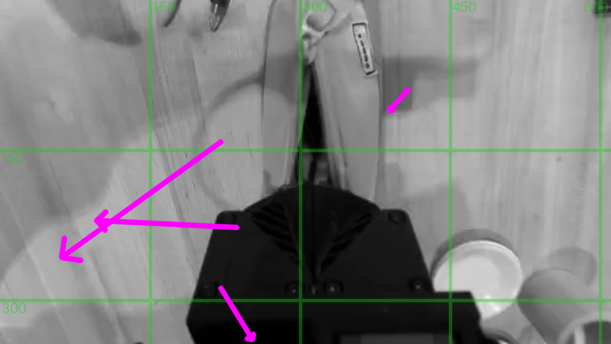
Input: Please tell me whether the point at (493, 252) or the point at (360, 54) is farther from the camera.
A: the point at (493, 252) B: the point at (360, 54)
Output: A: the point at (493, 252)
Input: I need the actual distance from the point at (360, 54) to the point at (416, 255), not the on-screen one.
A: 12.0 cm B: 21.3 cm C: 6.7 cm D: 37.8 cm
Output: A: 12.0 cm
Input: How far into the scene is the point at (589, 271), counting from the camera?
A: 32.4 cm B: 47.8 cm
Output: A: 32.4 cm
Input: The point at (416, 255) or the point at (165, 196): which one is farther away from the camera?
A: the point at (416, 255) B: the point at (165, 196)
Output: B: the point at (165, 196)
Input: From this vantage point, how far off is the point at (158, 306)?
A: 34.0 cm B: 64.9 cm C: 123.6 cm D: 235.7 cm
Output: A: 34.0 cm
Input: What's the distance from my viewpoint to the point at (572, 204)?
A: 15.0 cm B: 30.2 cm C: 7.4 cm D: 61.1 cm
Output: B: 30.2 cm
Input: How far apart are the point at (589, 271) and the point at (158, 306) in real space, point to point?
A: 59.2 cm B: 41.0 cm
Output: B: 41.0 cm
